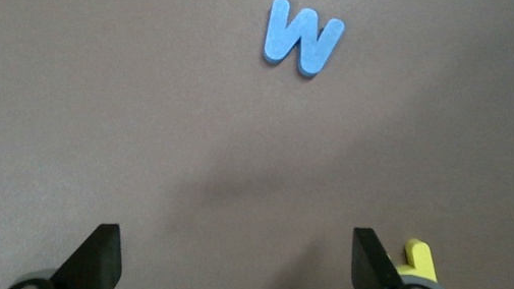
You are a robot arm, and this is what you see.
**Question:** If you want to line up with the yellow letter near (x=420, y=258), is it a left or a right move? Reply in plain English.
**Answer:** right

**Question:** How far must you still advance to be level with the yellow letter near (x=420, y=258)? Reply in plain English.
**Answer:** 2.4 centimeters more.

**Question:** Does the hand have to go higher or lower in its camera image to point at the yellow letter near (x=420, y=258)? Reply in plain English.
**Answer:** Move the hand down.

